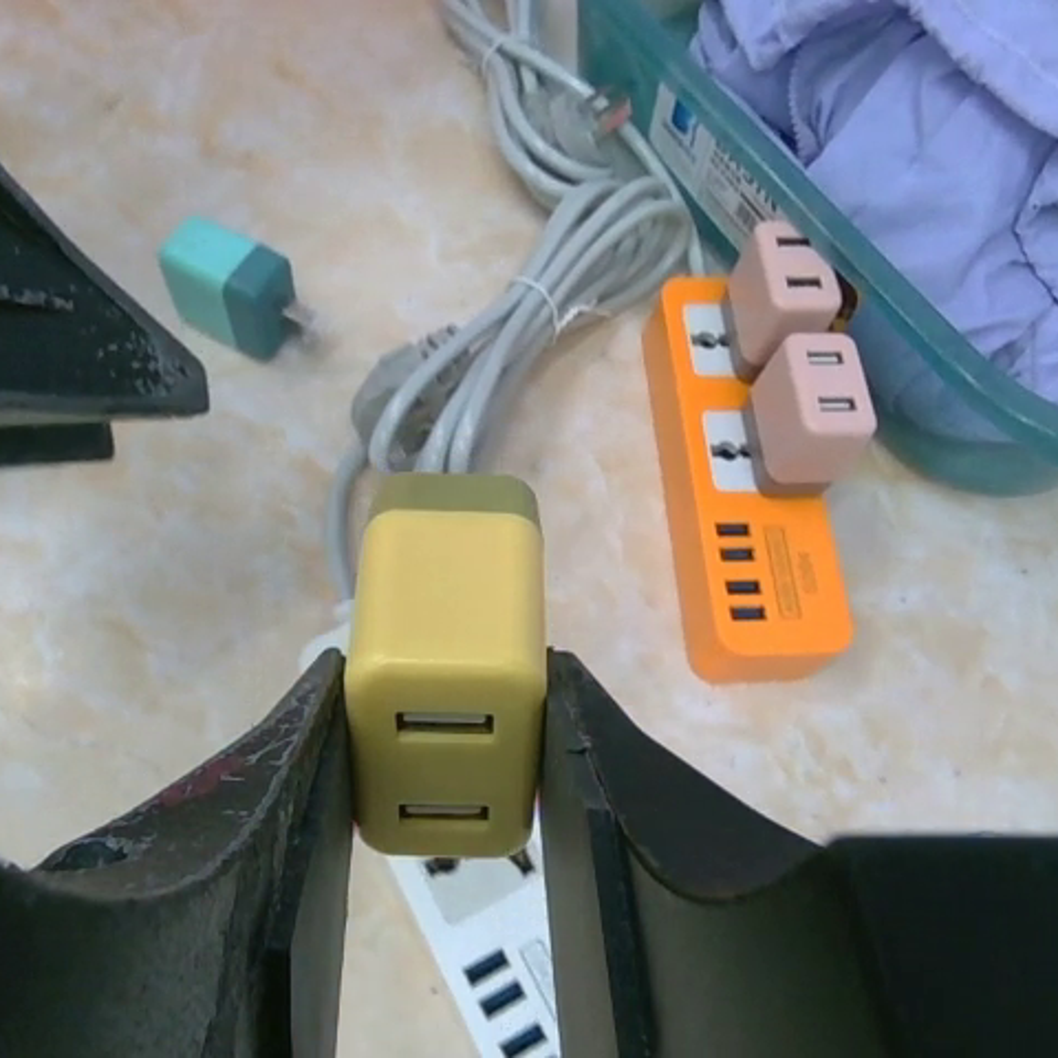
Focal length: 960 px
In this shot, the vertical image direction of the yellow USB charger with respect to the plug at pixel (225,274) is down.
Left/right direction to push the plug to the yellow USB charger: right.
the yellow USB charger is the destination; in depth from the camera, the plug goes closer
